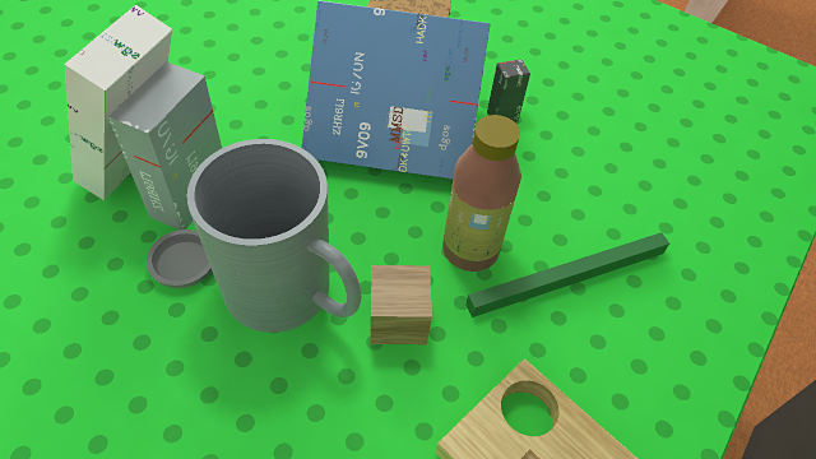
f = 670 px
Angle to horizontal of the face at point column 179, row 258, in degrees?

0

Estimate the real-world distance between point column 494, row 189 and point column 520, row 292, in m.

0.095

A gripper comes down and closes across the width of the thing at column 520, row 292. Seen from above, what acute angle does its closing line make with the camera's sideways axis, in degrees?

64

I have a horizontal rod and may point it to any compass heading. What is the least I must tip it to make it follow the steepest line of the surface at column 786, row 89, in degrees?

0

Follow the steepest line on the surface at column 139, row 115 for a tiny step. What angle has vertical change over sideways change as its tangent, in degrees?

0

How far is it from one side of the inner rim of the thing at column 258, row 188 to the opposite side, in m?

0.079

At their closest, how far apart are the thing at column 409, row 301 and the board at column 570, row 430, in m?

0.060

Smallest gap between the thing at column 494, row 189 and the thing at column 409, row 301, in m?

0.037

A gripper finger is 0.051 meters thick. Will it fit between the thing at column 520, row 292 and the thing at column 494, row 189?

No.

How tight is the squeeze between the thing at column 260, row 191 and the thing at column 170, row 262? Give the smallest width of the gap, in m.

0.009

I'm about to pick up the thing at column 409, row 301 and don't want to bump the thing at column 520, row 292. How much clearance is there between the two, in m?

0.031

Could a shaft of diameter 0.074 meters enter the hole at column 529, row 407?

No.

